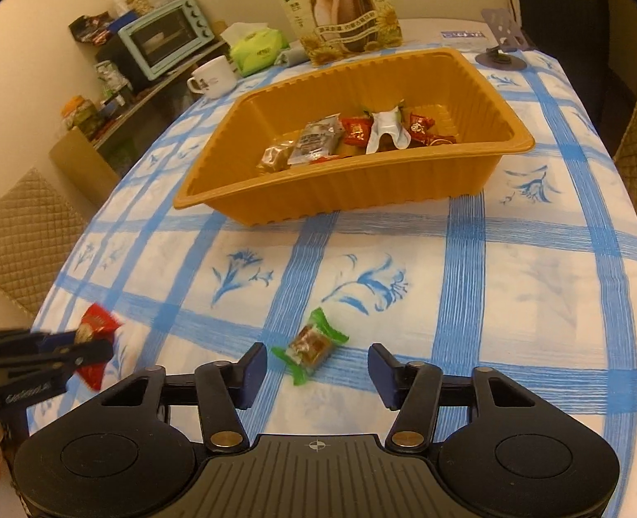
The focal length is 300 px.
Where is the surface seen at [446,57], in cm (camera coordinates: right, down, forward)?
(14.1, -22.5, 26.7)

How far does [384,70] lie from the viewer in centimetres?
29.9

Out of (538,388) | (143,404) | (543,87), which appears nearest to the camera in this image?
(143,404)

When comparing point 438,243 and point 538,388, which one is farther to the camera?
point 438,243

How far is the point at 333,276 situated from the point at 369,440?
0.167 metres

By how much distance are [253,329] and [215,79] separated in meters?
0.593

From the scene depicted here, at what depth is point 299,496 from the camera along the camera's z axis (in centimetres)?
4.0

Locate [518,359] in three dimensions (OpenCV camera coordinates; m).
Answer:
(0.116, 0.056, 0.144)

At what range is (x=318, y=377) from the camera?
0.181 meters

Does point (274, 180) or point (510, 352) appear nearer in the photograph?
point (510, 352)

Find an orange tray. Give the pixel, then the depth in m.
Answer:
(219, 172), 0.281 m

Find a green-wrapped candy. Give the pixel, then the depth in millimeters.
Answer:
(311, 346), 180 millimeters

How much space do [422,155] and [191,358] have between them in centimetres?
21.9

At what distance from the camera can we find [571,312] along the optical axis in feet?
0.473

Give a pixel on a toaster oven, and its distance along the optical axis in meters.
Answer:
(166,35), 0.973 meters

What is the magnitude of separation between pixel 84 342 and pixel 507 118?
1.157 feet

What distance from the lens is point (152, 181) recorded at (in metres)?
0.452

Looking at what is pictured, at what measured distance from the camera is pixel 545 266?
16.8cm

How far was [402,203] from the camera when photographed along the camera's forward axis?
240 mm

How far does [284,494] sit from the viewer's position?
1.59 inches
